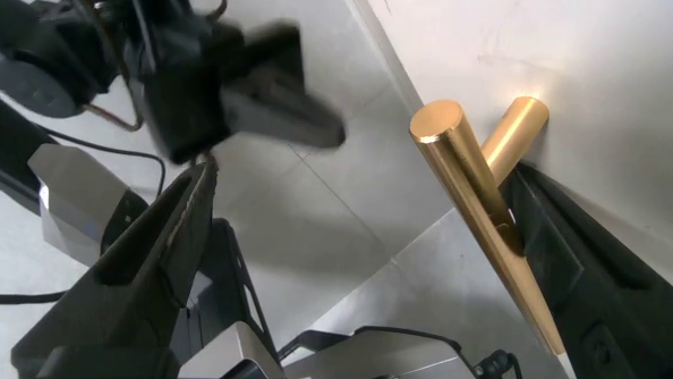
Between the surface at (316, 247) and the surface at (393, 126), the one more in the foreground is the surface at (393, 126).
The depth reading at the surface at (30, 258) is 57.9 centimetres.
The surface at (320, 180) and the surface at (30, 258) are 48.9 centimetres apart.
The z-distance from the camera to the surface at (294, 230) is 76.9 centimetres.
